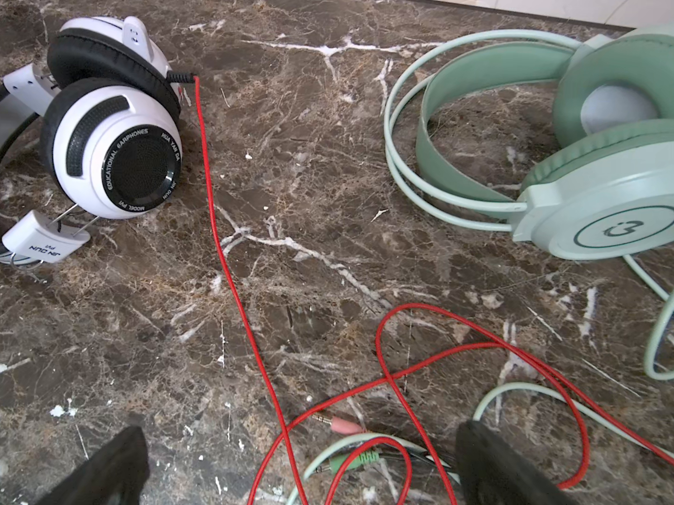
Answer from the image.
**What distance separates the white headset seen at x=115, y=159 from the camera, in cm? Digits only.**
21.4

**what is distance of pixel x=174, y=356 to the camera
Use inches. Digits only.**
9.4

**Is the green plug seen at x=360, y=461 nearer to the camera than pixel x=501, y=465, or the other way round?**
pixel x=501, y=465

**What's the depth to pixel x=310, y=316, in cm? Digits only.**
25.4

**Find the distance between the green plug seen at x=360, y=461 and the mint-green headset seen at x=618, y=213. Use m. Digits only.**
0.218

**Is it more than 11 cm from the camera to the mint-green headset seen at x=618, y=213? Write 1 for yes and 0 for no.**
1

